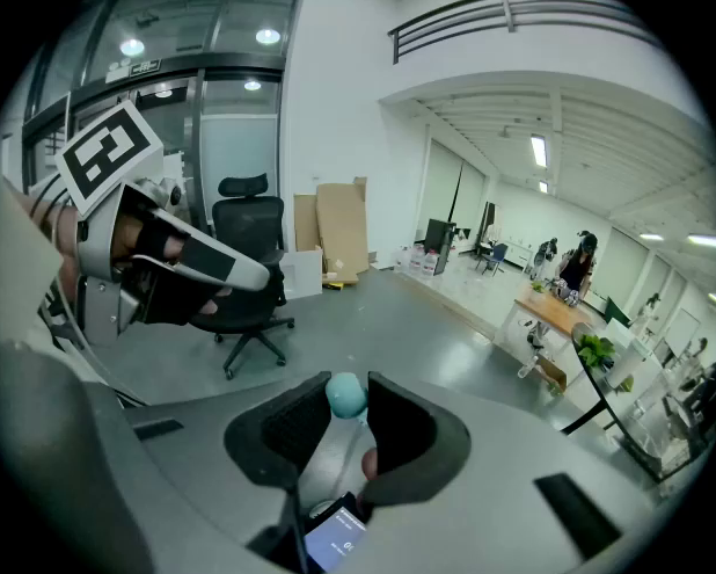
- Not the pixel distance, the real one: how far is the point at <479, 281> from the point at <435, 278> (m)? Round it.
- Around 1.2 meters.
- Find the depth of the point at <479, 281>. (in m) Round it.
- Around 3.3 meters.
- Where along the depth axis is the point at <294, 293>, counting from the camera (m)? Round it.
- Around 1.7 meters.
- I'd like the distance from the camera to the point at <489, 275>. (in m) Round it.
- Around 3.6 meters.
- In this photo, does the point at <435, 278> lie less than 8 meters from the point the shot was taken from? Reply YES or NO.
- YES.
- what is distance between the point at <365, 258> and the point at <294, 293>
(in m) Round it.
- Around 1.1 meters.
- Please tell me the depth of the point at <365, 258> as seen from the camera. (in m) Round it.
- Around 2.3 meters.
